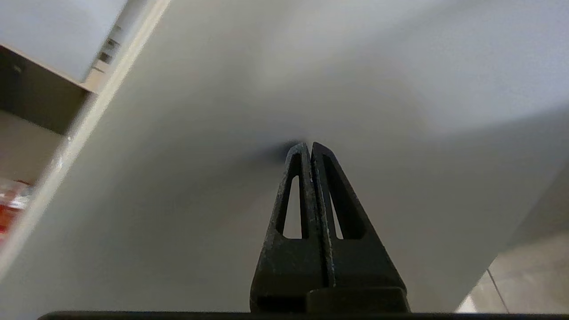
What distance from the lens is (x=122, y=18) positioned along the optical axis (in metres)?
0.30

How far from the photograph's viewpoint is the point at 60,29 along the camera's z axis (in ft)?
0.97

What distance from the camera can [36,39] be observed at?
30.0 centimetres
